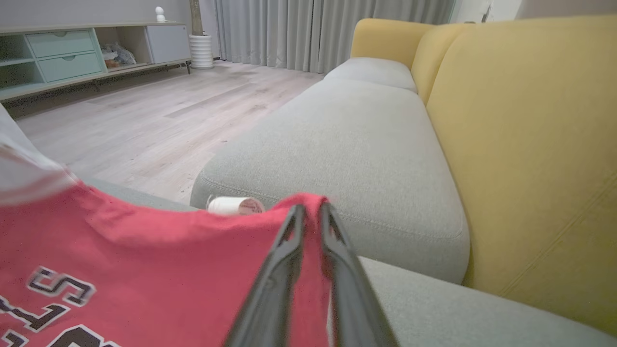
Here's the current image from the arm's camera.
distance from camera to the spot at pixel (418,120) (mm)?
It's 801 mm away.
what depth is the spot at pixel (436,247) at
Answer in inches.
Maybe 15.3 in.
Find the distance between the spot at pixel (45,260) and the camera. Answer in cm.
I'd estimate 21.0 cm.
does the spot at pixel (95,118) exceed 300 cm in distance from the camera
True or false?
false
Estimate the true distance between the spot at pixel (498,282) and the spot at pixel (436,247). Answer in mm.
Straight line: 103 mm.
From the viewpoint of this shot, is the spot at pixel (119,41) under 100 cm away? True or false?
false
